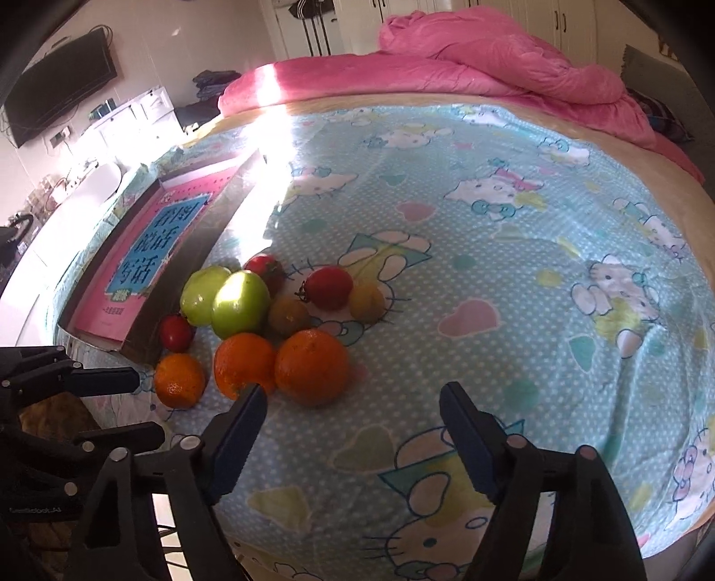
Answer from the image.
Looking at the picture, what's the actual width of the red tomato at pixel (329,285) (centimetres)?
3
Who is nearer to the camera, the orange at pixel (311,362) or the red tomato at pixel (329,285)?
orange
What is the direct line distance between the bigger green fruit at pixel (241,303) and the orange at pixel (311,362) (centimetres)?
6
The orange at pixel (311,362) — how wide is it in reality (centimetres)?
4
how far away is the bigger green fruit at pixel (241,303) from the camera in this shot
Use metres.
0.16
